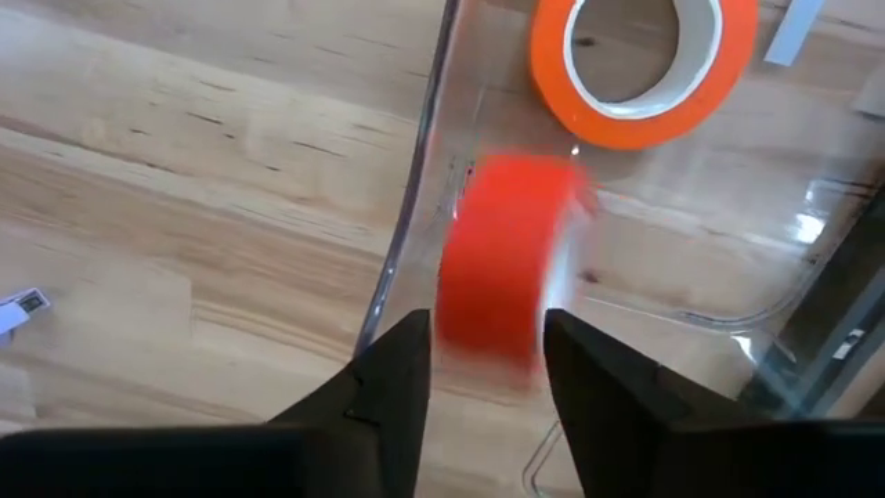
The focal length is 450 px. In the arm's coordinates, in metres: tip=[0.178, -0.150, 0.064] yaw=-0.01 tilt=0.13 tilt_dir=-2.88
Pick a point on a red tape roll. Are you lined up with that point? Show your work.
Red tape roll: pixel (505, 263)
Where the gripper would land: (493, 325)
Gap right in the image ≈ 0.003 m
Gap up in the image ≈ 0.018 m
Image right, in the arm's axes = (cos(yaw), sin(yaw)) = (cos(-0.01), sin(-0.01)) = (1.000, -0.010)
Image up, in the arm's axes = (-sin(yaw), cos(yaw)) = (0.010, 1.000)
Move = gap right × image right + gap up × image up = 0.003 × (1.000, -0.010) + 0.018 × (0.010, 1.000) = (0.003, 0.018) m
New position = tip + move = (0.178, -0.150) + (0.003, 0.018) = (0.181, -0.132) m
Length of the move = √(0.003² + 0.018²) = 0.018 m
Lined up (within 0.02 m)? 0.018 < 0.02, so yes
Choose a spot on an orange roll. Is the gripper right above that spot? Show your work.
Orange roll: pixel (643, 62)
Where the gripper would land: (493, 325)
Gap right in the image ≈ 0.046 m
Gap up in the image ≈ 0.059 m
Image right, in the arm's axes = (cos(yaw), sin(yaw)) = (cos(-0.01), sin(-0.01)) = (1.000, -0.010)
Image up, in the arm's axes = (-sin(yaw), cos(yaw)) = (0.010, 1.000)
Move = gap right × image right + gap up × image up = 0.046 × (1.000, -0.010) + 0.059 × (0.010, 1.000) = (0.047, 0.059) m
New position = tip + move = (0.178, -0.150) + (0.047, 0.059) = (0.225, -0.091) m
Length of the move = √(0.047² + 0.059²) = 0.075 m
Lined up (within 0.02 m)? 0.075 ≥ 0.02, so no
